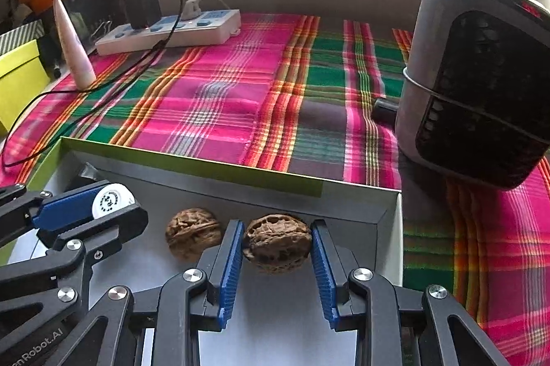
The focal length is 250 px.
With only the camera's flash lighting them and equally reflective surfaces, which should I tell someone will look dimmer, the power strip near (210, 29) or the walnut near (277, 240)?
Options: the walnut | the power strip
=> the power strip
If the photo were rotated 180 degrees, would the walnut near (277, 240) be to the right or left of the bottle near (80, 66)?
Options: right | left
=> left
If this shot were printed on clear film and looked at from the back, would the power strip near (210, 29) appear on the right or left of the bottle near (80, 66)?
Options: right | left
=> left
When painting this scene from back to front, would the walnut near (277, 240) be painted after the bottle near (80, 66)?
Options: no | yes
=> yes
